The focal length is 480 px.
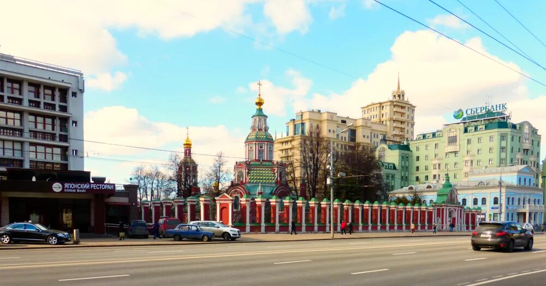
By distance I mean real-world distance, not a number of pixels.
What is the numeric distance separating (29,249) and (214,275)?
52.2ft

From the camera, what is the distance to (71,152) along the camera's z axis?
66.3 m

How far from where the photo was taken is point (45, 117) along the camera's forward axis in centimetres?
6438

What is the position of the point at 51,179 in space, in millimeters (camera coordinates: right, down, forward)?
(-19344, 3188, 42094)

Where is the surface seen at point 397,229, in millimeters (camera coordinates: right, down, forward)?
(15402, 10650, 59625)

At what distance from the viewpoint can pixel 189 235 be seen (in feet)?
112

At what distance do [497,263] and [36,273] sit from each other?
16.2m

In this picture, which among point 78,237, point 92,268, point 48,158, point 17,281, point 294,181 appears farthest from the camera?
point 294,181

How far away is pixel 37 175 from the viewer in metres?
41.9

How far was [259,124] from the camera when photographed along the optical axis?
75.9 meters

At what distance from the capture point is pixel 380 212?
58.9m

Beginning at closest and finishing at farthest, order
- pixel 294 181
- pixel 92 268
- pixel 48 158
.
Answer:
pixel 92 268 < pixel 48 158 < pixel 294 181

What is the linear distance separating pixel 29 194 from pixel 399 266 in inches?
1218

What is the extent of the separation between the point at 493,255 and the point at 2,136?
188 feet

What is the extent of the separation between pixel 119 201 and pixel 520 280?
38.7 m

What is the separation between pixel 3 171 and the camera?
56.8 m

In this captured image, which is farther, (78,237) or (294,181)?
(294,181)

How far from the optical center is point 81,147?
67.6m

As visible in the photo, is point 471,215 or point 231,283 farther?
point 471,215

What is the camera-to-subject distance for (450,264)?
1845cm

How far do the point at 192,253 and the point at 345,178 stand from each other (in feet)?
159

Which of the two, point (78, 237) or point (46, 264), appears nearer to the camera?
point (46, 264)

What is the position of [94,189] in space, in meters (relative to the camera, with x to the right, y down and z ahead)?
(-14.31, 3.73, 38.78)
